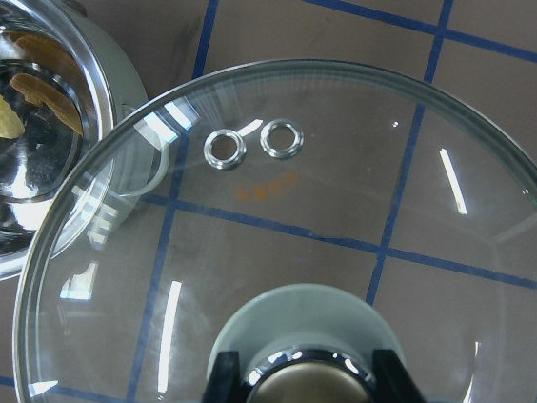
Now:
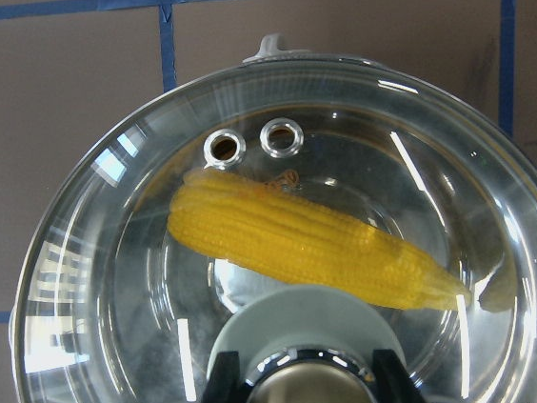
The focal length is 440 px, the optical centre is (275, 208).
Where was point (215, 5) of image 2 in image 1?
out of view
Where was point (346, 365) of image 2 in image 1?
moved
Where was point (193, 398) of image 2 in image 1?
out of view
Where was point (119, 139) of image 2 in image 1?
out of view
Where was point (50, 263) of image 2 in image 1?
out of view
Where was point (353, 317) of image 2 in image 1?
moved
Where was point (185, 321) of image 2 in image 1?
out of view
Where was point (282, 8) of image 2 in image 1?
out of view
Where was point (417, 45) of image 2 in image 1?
[149, 6]
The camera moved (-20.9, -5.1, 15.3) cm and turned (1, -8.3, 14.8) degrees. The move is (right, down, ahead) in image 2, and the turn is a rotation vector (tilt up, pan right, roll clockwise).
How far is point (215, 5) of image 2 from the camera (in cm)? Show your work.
In image 1: out of view, so can't triangulate
Depth by eye ≈ 31.8 cm
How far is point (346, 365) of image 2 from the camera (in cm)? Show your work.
In image 1: it moved, so can't triangulate
Depth by eye ≈ 14.1 cm
